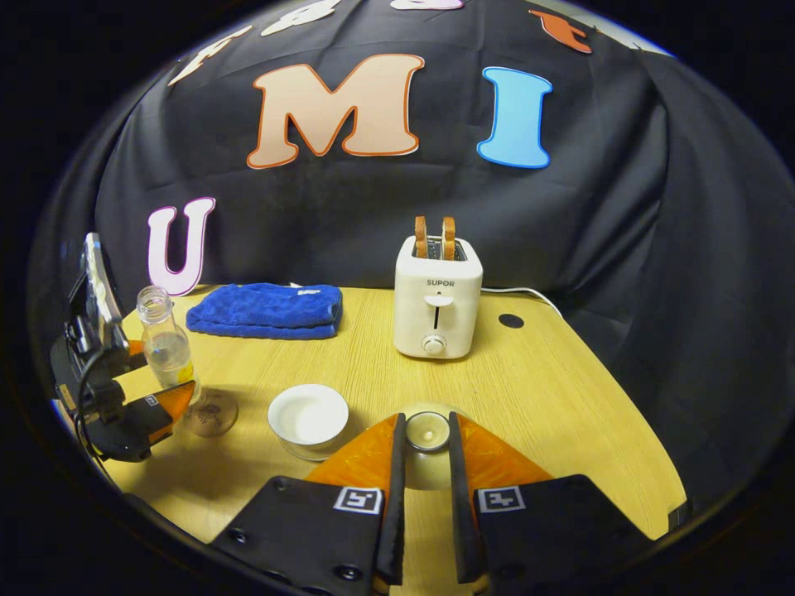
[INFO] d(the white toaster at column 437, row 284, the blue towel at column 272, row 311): 13 inches
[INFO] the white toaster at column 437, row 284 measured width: 5 inches
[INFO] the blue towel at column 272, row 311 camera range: 18 inches
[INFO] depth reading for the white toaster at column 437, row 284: 14 inches
